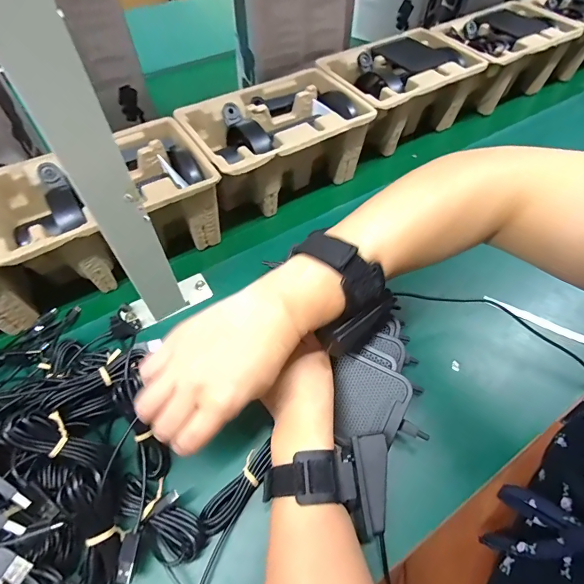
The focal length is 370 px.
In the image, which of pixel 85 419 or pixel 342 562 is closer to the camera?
pixel 342 562

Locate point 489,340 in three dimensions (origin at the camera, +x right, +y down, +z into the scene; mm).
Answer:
(218, 54, 404)

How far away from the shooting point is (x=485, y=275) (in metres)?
0.428

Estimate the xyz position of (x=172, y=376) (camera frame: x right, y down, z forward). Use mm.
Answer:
(-78, 56, 239)

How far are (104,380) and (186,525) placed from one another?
0.450ft

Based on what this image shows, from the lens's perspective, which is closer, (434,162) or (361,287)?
(361,287)

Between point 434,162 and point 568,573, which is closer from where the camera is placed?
point 568,573

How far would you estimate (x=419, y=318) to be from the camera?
0.423 metres

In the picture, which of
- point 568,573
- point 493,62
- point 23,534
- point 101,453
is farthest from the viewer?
point 493,62

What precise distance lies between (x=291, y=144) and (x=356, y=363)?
10.60 inches

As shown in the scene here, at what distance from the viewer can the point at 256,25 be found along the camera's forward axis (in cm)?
51.4

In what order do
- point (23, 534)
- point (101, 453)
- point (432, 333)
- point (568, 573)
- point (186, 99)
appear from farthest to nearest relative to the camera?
point (186, 99) > point (432, 333) > point (101, 453) > point (23, 534) > point (568, 573)

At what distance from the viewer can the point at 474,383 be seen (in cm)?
41.2

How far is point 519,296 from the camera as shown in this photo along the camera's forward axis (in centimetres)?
42.0

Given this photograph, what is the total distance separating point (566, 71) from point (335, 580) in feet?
3.024

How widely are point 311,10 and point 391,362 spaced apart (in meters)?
0.509

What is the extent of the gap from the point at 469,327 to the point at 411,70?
38.8 centimetres

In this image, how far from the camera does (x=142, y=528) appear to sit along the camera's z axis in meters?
0.282

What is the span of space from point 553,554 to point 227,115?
527 mm

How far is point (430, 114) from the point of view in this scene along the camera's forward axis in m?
0.630

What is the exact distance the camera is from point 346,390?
0.342 metres

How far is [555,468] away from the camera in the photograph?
0.831 ft

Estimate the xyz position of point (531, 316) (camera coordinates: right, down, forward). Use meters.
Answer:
(0.271, 0.027, 0.414)
